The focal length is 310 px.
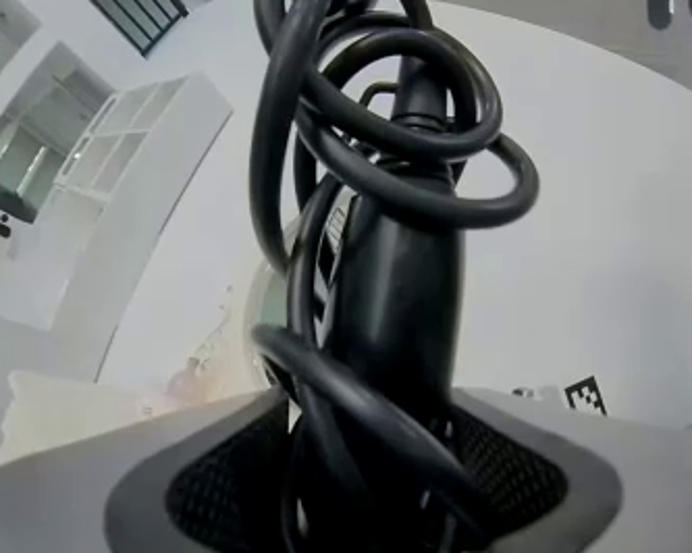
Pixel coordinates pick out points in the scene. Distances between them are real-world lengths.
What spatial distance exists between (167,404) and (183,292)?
418 millimetres

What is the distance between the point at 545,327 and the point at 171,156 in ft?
4.451

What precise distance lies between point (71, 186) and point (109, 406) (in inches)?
46.85

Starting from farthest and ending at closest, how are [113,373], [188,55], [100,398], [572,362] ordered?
[188,55], [113,373], [100,398], [572,362]

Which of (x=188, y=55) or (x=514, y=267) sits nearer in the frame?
(x=514, y=267)

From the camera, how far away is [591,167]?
0.647 m

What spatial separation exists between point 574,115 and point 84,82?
3872 millimetres

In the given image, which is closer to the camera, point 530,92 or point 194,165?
point 530,92

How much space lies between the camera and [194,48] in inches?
73.48

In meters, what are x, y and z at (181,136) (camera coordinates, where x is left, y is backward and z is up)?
(0.669, -1.107, 0.552)

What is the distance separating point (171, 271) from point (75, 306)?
1.238 ft

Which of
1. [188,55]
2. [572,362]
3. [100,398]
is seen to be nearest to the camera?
[572,362]

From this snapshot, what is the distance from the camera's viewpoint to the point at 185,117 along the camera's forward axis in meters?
1.095

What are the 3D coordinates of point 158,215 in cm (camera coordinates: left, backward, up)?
(74.7, -113.2, 23.0)

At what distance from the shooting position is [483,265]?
687mm

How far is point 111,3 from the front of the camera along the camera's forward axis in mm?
1970

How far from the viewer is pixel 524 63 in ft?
2.666

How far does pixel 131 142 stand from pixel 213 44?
1196 millimetres

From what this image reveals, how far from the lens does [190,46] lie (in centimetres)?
192.4

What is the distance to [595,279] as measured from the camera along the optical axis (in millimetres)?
581

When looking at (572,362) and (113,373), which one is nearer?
(572,362)

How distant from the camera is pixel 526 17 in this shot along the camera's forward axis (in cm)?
298.3

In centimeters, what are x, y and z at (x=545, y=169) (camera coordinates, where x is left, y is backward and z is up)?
(-51.7, -69.4, 26.7)
